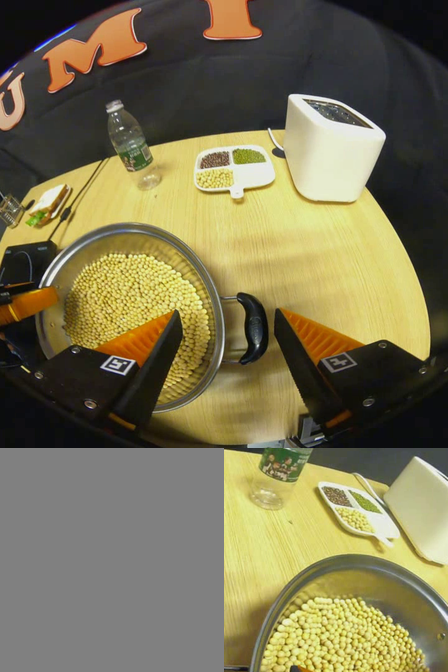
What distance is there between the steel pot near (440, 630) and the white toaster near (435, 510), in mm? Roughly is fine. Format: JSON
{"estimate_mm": 278}
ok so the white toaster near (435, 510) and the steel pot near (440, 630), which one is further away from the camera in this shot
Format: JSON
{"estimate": "white toaster"}
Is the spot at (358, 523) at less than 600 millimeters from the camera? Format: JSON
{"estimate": true}
